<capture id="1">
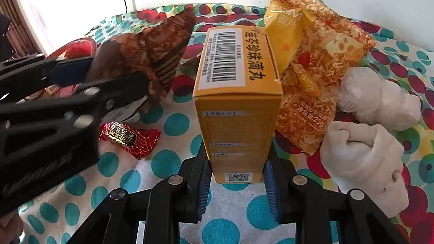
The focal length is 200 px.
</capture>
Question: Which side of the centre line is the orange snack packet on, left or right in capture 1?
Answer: Right

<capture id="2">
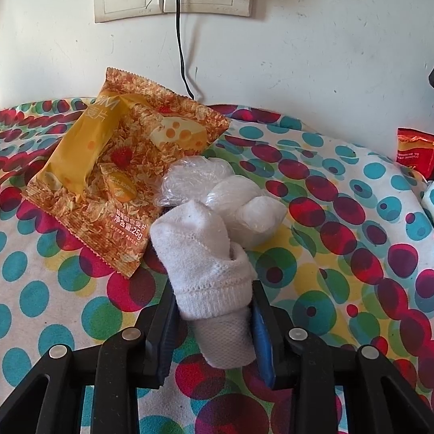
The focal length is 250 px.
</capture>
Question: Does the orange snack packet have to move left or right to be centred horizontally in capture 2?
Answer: Right

